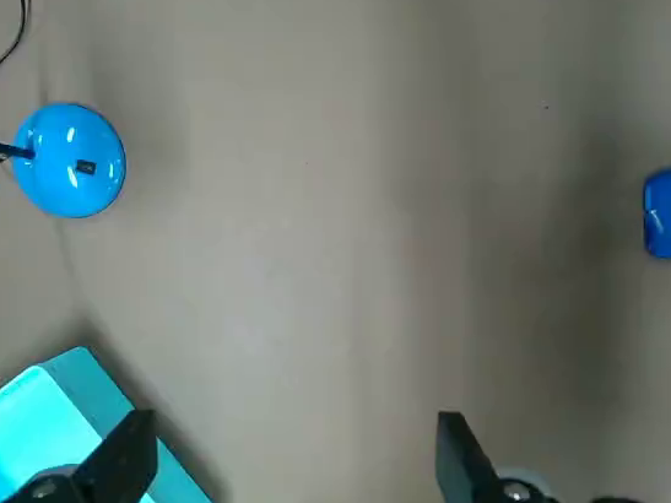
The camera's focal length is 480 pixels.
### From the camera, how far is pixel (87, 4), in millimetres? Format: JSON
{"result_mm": 575}

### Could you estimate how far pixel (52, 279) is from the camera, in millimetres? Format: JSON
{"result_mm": 621}

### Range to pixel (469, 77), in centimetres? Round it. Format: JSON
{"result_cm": 58}

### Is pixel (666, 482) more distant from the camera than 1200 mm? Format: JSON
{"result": false}

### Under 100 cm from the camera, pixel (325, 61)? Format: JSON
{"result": true}

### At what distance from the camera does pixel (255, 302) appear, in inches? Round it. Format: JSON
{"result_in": 25}

